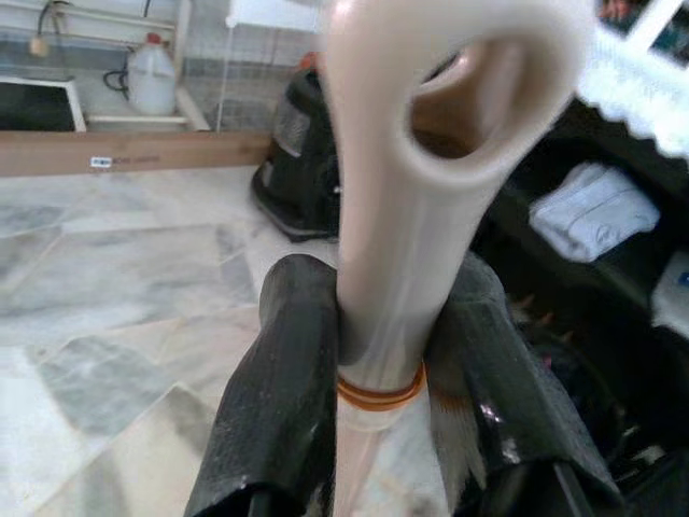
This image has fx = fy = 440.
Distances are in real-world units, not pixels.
The Euclidean distance from pixel x=493, y=288 to pixel x=149, y=312 measures 99.5 centimeters.
In the comparison between pixel x=149, y=312 and pixel x=399, y=24, the closer to the camera is pixel x=399, y=24.
The straight-line distance between pixel x=479, y=273 and pixel x=399, y=24 is 4.7 centimeters.
Of pixel x=408, y=461 and pixel x=479, y=273, nearest the camera position is pixel x=479, y=273.
